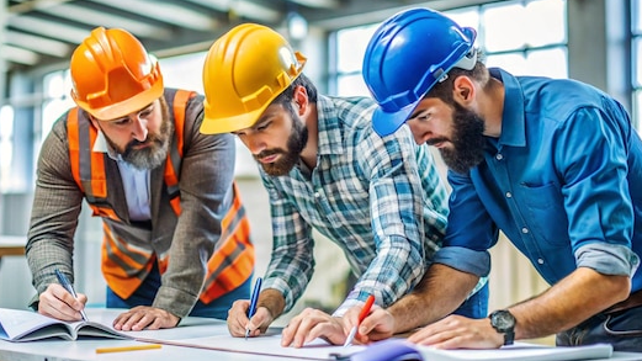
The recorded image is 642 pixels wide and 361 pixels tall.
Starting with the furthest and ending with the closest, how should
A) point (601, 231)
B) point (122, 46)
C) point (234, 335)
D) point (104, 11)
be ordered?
point (104, 11) > point (122, 46) > point (234, 335) > point (601, 231)

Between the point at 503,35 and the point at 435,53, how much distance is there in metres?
7.38

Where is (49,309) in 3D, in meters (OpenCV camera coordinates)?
(-0.74, 0.35, 2.45)

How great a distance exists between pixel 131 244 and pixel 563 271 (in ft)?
4.91

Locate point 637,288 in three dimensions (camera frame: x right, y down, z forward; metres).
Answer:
(0.73, 0.25, 2.09)

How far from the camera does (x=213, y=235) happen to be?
9.00 feet

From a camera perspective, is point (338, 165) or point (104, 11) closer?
point (338, 165)

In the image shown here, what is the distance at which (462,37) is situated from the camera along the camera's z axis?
7.00 feet

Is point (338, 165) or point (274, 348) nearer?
point (274, 348)

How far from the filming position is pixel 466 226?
91.9 inches

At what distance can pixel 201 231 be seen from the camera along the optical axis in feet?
8.84

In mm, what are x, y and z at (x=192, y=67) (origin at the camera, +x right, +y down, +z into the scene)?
(-1680, -1486, 11853)

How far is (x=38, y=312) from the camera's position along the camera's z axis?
8.30ft

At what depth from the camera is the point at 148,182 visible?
2.83 meters

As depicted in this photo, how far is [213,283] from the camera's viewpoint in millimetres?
3111

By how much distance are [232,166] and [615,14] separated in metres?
5.74

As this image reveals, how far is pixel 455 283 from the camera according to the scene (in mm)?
2308

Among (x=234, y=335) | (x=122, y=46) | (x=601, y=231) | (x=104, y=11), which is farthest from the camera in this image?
(x=104, y=11)

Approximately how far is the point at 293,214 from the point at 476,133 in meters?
0.70

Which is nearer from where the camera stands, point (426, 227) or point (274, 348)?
point (274, 348)

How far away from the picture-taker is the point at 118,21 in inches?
470

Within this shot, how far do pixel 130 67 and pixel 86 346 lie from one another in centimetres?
98

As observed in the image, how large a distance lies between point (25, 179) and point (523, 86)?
12755 millimetres
